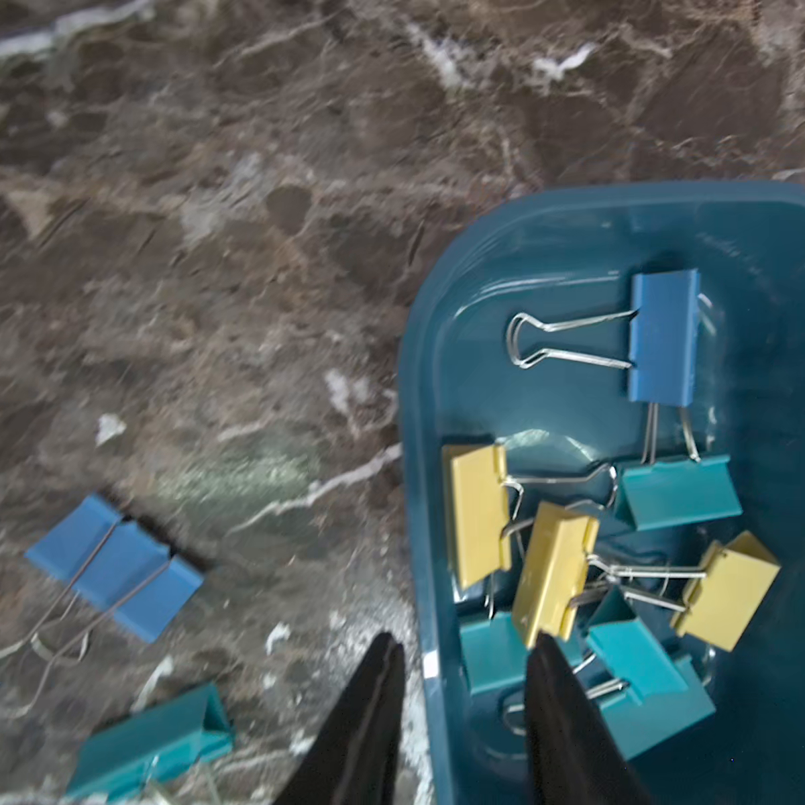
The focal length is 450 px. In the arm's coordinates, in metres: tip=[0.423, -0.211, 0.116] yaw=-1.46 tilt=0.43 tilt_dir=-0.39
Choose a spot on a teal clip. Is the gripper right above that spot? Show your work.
Teal clip: at (181, 733)
Spot straight below the gripper: (438, 580)
Gap right in the picture ≈ -0.091 m
Gap up in the picture ≈ -0.073 m
Picture right, in the arm's axes = (cos(yaw), sin(yaw)) = (cos(-1.46), sin(-1.46)) = (0.111, -0.994)
Picture up, in the arm's axes = (-sin(yaw), cos(yaw)) = (0.994, 0.111)
Move = gap right × picture right + gap up × picture up = -0.091 × (0.111, -0.994) + (-0.073) × (0.994, 0.111) = (-0.083, 0.082) m
Target = tip + move = (0.423, -0.211) + (-0.083, 0.082) = (0.340, -0.129) m
Length of the move = √((-0.083)² + 0.082²) = 0.117 m
Lined up (within 0.02 m)? 0.117 ≥ 0.02, so no
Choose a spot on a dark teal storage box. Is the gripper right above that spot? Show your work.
Dark teal storage box: at (794, 392)
Spot straight below the gripper: (438, 580)
Gap right in the picture ≈ 0.144 m
Gap up in the picture ≈ 0.045 m
Picture right, in the arm's axes = (cos(yaw), sin(yaw)) = (cos(-1.46), sin(-1.46)) = (0.111, -0.994)
Picture up, in the arm's axes = (-sin(yaw), cos(yaw)) = (0.994, 0.111)
Move = gap right × picture right + gap up × picture up = 0.144 × (0.111, -0.994) + 0.045 × (0.994, 0.111) = (0.061, -0.138) m
Target = tip + move = (0.423, -0.211) + (0.061, -0.138) = (0.484, -0.349) m
Length of the move = √(0.061² + (-0.138)²) = 0.151 m
Lined up (within 0.02 m)? 0.151 ≥ 0.02, so no
